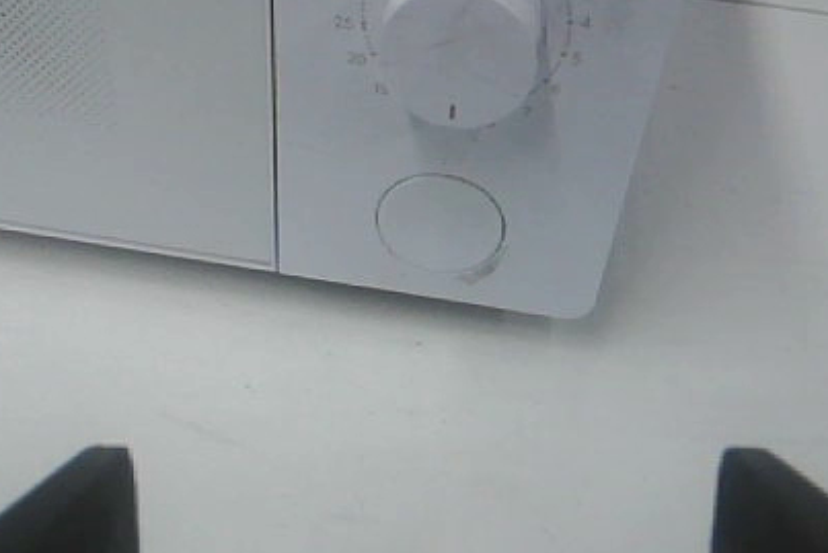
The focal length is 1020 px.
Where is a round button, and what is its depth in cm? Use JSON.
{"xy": [440, 223], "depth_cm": 27.9}
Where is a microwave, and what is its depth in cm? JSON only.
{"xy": [317, 38], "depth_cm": 24.7}
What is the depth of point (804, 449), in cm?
29.2
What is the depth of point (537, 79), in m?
0.246
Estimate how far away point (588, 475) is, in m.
0.278
